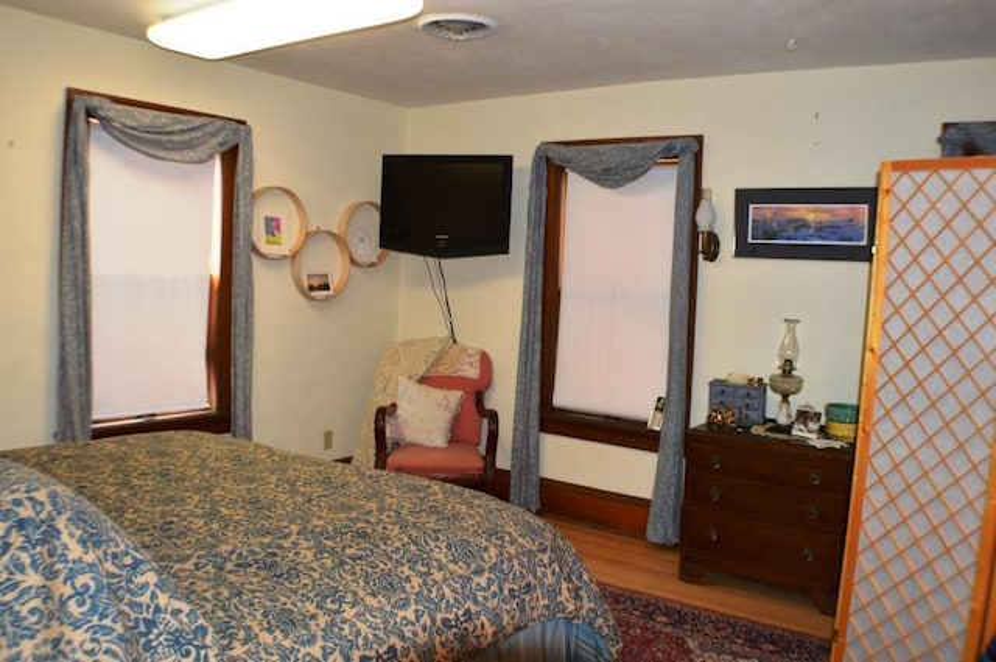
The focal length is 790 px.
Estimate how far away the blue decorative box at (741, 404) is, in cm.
397.2
